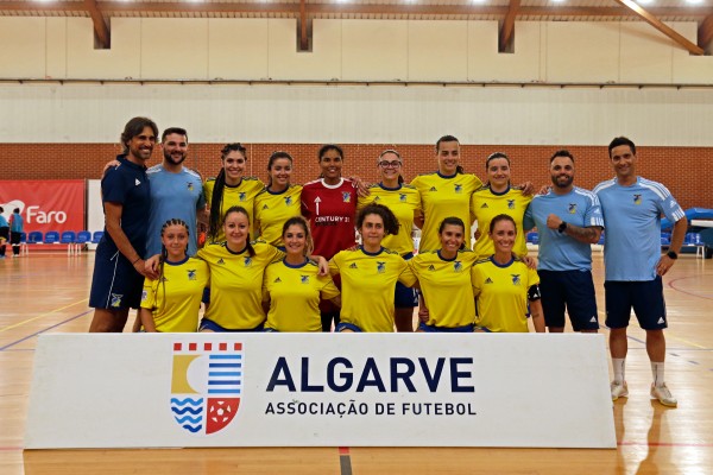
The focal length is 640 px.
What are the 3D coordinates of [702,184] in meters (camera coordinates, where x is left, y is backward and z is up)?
(-12.22, -22.67, 1.87)

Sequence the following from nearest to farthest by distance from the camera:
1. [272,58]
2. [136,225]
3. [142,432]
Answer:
[142,432], [136,225], [272,58]

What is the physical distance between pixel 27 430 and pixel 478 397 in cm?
244

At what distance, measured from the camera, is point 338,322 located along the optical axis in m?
4.65

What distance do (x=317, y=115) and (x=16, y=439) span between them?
18.8 meters

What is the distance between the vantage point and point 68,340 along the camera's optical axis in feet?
11.5

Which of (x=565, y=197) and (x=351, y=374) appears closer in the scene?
(x=351, y=374)

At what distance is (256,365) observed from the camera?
3545 mm

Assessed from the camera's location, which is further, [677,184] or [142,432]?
[677,184]

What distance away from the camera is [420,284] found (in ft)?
14.6

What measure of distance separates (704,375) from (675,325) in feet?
9.91

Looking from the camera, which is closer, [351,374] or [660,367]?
[351,374]

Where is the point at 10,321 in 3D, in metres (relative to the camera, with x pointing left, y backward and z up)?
(4.49, -8.34, -1.09)

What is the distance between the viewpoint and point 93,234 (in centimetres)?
2239

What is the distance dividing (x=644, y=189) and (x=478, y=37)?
713 inches

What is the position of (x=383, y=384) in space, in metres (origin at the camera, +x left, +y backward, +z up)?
(-0.15, -3.52, -0.80)

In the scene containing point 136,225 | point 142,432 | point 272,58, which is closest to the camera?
point 142,432

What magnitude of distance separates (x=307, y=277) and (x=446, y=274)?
3.11ft

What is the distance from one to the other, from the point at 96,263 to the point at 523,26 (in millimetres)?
20064

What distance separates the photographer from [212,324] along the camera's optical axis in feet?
14.0

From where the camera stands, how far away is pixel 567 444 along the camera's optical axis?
137 inches

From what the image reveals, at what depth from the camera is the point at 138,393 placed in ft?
11.4

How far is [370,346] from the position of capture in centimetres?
357
